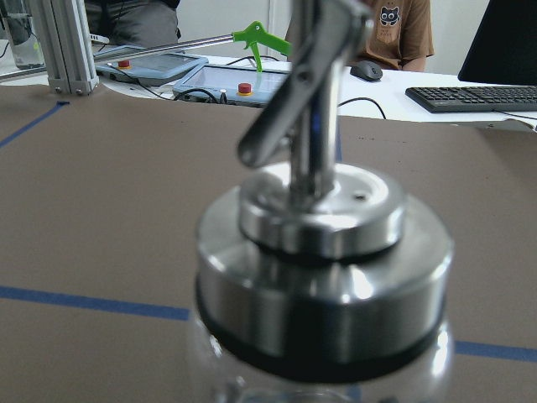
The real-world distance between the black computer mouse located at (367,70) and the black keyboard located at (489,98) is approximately 32.6 centimetres.
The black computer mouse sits 111.1 centimetres from the camera.
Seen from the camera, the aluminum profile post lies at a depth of 53.7 centimetres.
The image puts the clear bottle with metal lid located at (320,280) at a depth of 15.6 centimetres.
